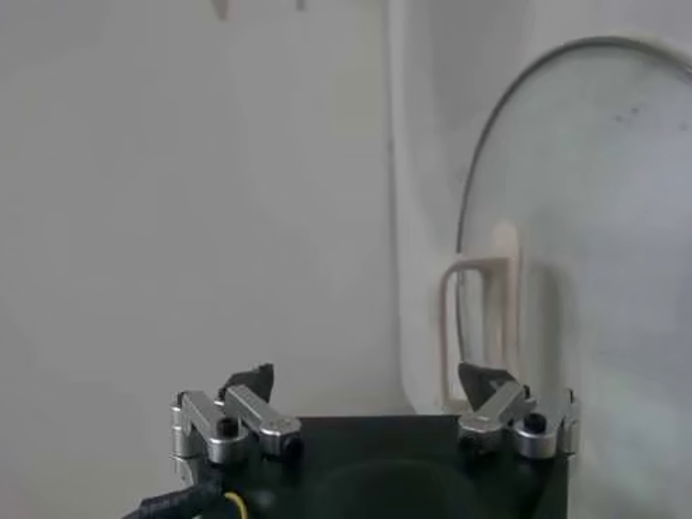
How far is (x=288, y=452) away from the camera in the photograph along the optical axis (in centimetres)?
15.2

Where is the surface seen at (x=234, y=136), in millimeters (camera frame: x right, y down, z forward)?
(-152, -168, 630)

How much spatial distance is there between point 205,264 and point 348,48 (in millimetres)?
357

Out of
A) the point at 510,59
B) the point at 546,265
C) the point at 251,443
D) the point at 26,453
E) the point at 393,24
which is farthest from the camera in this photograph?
the point at 26,453

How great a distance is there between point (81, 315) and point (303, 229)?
1.076 feet

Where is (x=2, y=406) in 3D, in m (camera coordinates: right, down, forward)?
(-0.476, 0.203, 0.628)

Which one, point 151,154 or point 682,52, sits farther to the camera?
point 151,154

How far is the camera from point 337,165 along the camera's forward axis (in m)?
0.65

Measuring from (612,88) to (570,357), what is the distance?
135mm

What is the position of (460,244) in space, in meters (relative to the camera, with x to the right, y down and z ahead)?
(0.097, -0.012, 0.394)

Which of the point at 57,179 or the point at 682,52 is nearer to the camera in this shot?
the point at 682,52

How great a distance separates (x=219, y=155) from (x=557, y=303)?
0.50m

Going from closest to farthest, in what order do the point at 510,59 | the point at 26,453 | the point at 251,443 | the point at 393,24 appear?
1. the point at 251,443
2. the point at 510,59
3. the point at 393,24
4. the point at 26,453

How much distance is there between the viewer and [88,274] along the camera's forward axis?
2.050 feet

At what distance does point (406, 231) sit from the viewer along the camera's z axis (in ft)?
1.96

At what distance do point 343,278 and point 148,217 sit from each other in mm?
280

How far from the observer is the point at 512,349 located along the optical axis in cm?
30.7

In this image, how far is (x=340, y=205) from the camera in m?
0.66

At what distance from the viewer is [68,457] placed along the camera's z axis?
647mm

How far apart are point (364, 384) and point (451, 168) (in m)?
0.38

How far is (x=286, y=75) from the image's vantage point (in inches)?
24.81

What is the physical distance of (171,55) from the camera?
61.0 cm

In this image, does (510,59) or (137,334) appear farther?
(137,334)
